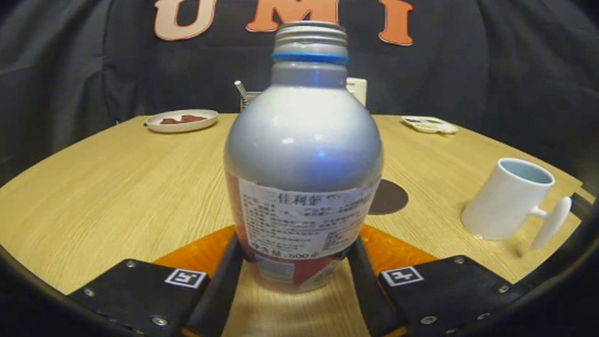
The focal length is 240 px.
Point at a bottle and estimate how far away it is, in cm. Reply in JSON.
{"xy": [302, 147], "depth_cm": 7.6}
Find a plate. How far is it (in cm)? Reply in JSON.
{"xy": [184, 127], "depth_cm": 52.0}
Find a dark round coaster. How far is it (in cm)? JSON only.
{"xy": [392, 197], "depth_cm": 24.4}
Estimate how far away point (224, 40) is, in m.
0.68
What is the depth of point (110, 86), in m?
0.70
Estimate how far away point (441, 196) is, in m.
0.24
